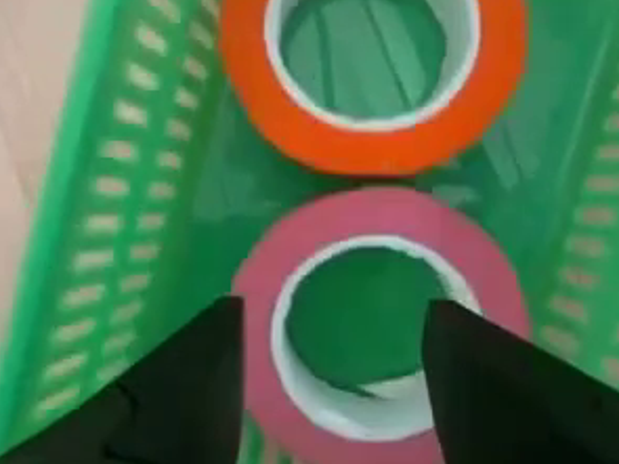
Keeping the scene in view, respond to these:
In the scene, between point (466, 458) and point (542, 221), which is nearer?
point (466, 458)

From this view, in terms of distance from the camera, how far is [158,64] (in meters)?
0.125

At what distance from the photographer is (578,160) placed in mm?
160

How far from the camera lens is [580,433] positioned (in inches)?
2.59

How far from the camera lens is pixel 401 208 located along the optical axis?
134mm

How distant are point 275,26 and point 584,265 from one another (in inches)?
3.34

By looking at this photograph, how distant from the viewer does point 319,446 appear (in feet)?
0.446

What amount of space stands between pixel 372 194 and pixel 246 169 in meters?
0.039

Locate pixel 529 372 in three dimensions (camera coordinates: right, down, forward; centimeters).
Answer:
(2.5, 1.6, 8.0)

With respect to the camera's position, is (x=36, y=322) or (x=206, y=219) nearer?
(x=36, y=322)

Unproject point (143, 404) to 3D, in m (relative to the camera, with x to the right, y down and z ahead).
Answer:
(-0.017, 0.018, 0.070)

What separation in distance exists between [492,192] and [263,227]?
0.178 feet

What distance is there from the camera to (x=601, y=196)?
153mm

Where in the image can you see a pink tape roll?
[391, 427]

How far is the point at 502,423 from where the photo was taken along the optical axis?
0.079m

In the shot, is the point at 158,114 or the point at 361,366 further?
the point at 361,366

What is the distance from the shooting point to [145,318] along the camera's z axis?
15.6 centimetres

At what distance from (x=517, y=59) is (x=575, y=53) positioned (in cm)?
3.1

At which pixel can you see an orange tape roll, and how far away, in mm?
[374,22], 157 mm
